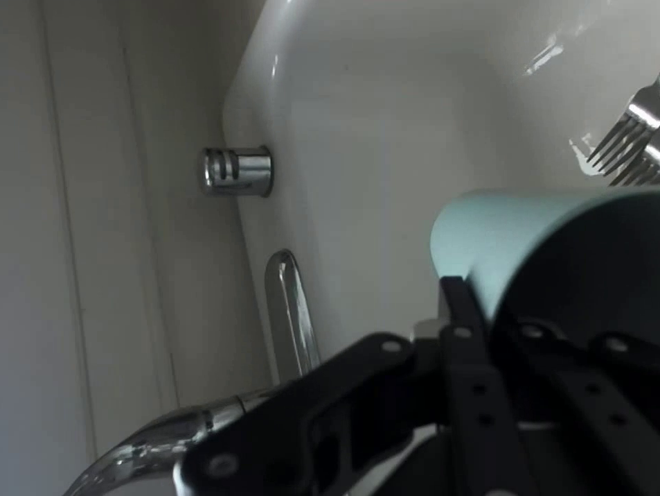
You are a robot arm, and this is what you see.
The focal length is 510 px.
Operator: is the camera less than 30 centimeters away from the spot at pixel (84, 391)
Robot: no
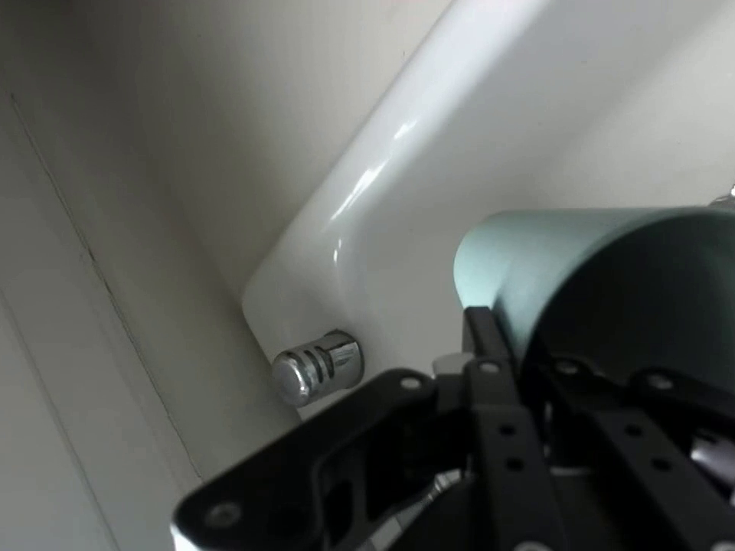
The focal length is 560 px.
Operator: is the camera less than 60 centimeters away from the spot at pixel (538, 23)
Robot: yes
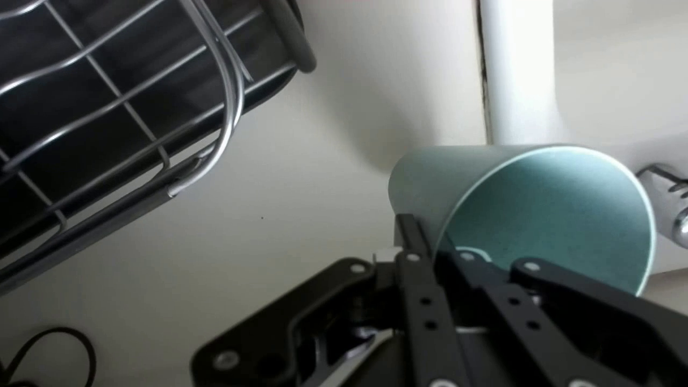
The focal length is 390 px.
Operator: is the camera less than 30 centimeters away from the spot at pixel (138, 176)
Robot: yes
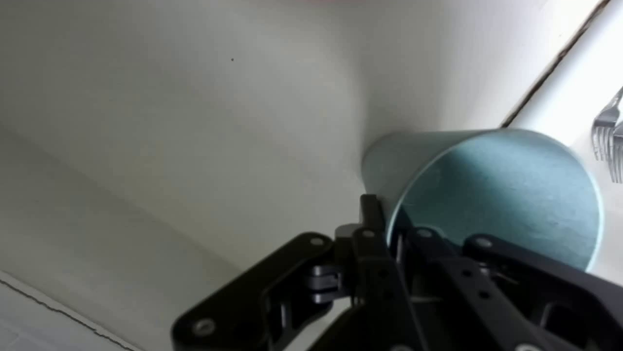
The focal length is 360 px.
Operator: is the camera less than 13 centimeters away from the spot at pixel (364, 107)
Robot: no
